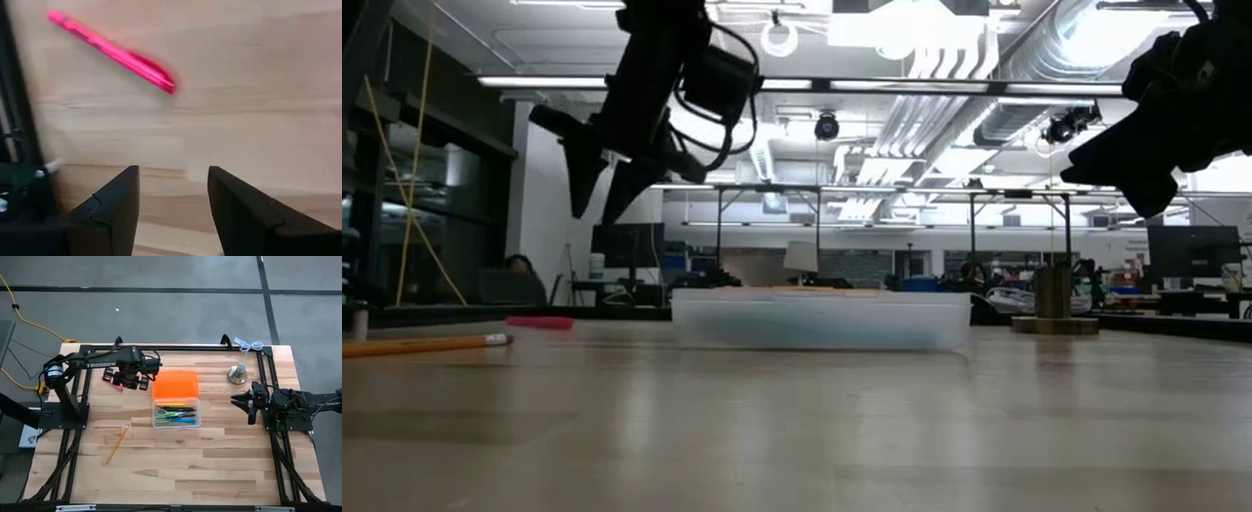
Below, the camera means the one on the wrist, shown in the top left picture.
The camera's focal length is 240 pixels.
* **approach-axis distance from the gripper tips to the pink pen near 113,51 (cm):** 12.4
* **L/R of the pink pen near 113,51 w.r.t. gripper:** left
